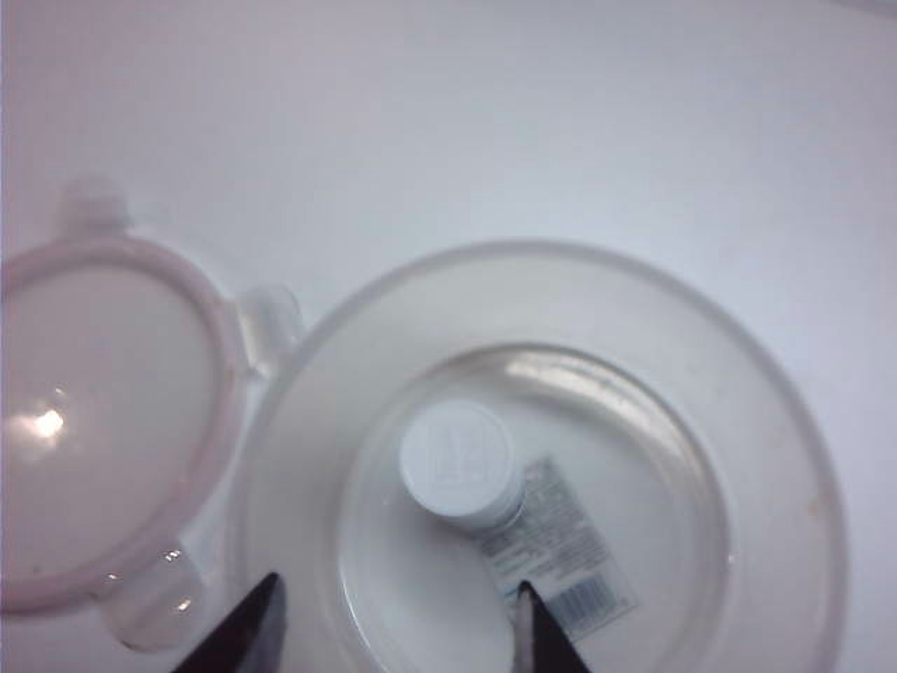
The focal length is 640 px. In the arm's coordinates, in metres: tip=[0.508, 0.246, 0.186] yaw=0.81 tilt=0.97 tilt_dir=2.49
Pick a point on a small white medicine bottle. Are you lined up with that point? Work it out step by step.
Small white medicine bottle: pixel (470, 470)
Where the gripper would land, going straight down: (494, 602)
Offset right in the picture ≈ 0.001 m
Offset up in the picture ≈ 0.031 m
Picture right, in the arm's axes = (cos(yaw), sin(yaw)) = (cos(0.81), sin(0.81)) = (0.689, 0.724)
Picture up, in the arm's axes = (-sin(yaw), cos(yaw)) = (-0.724, 0.689)
Move = offset right * picture right + offset up * picture up = 0.001 * (0.689, 0.724) + 0.031 * (-0.724, 0.689) = (-0.022, 0.022) m
New position = tip + move = (0.508, 0.246) + (-0.022, 0.022) = (0.486, 0.268) m
Length of the move = sqrt((-0.022)^2 + 0.022^2) = 0.031 m
Lined up (within 0.02 m)? 0.031 >= 0.02, so no
